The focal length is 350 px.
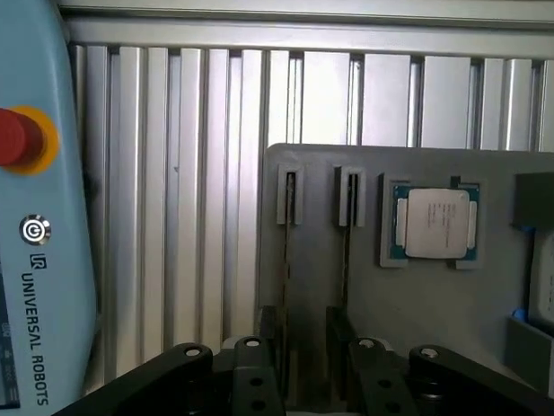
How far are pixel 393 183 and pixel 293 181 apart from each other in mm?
63

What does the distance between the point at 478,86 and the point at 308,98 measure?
0.378 feet

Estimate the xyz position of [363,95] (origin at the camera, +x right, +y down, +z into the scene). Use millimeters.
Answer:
(57, -74, 233)

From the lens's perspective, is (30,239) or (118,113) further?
(118,113)

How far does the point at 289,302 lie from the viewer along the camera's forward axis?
0.230 metres

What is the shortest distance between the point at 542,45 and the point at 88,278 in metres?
0.323

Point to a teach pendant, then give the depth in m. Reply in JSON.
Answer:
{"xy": [23, 223], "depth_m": 0.195}

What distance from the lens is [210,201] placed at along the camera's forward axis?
0.774 ft

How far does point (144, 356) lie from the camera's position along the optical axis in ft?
0.778

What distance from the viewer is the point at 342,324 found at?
132 millimetres

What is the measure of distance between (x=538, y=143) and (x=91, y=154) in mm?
299

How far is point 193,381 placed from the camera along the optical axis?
9.4cm

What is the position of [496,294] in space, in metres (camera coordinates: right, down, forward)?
(0.144, 0.056, 0.229)

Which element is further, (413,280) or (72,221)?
(413,280)

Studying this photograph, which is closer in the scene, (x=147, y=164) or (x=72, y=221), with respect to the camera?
(x=72, y=221)

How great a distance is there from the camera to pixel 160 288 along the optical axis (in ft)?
0.776

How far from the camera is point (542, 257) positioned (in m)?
0.214

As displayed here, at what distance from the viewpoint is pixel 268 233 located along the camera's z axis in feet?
0.758

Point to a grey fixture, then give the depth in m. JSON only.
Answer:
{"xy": [491, 305], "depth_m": 0.229}

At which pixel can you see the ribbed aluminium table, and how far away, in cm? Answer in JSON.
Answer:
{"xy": [185, 214], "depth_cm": 23.6}

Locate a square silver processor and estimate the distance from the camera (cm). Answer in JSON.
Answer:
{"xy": [435, 221], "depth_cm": 21.4}
